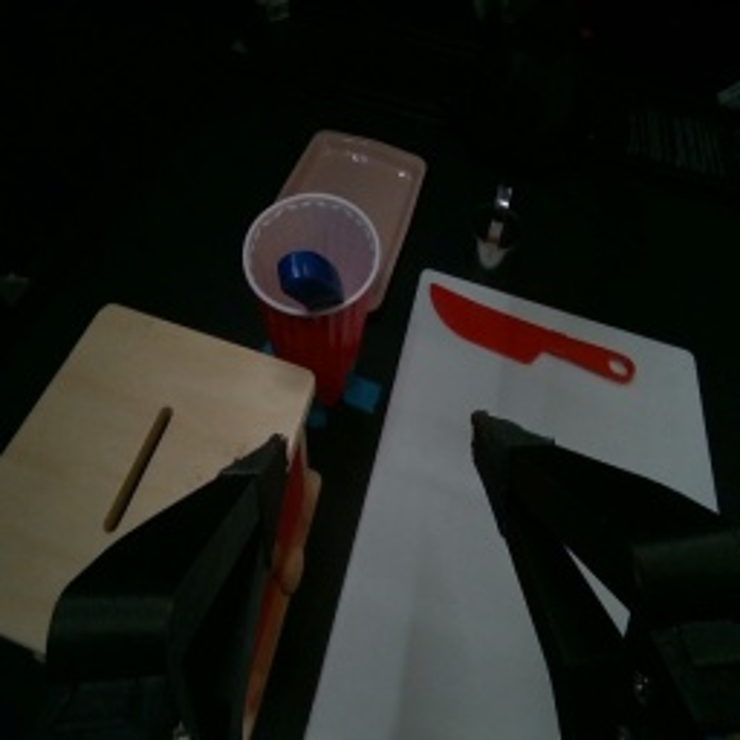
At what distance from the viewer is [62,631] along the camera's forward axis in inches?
2.73

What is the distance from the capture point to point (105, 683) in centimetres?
6.9

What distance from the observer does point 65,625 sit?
69 millimetres
